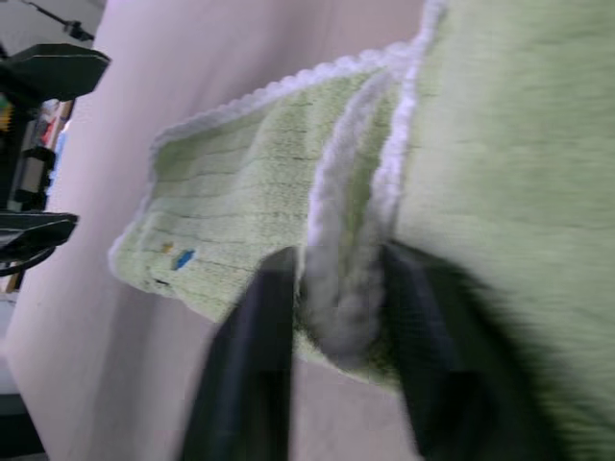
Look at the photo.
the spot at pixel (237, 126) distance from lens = 17.6 cm
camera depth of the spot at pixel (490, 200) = 7.6 cm
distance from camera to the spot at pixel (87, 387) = 28.1 cm
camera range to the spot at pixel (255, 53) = 21.5 cm
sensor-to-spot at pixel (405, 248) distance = 8.5 cm
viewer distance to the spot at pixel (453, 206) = 8.2 cm
